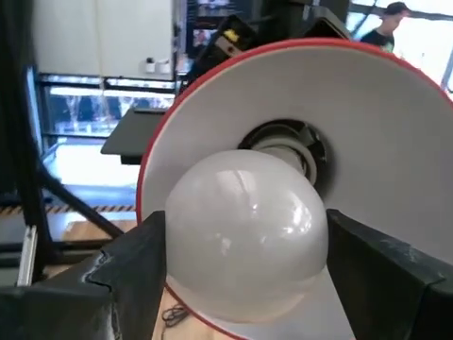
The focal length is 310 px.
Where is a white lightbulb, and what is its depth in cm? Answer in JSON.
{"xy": [247, 232], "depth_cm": 9.3}
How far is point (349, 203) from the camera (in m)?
0.153
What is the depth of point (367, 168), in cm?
14.5
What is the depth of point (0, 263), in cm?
67.7
